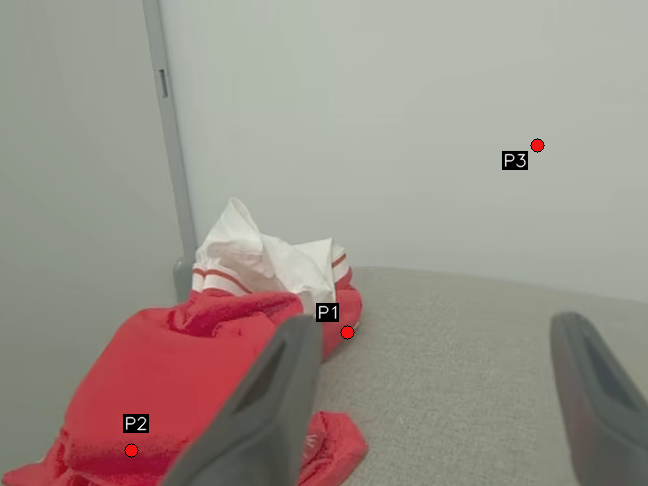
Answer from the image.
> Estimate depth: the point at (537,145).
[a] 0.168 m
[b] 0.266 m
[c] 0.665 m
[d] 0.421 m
c
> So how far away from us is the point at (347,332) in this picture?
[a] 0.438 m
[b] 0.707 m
a
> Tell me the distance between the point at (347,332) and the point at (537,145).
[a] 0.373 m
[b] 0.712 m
a
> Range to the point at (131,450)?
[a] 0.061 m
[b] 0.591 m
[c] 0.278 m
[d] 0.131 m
c
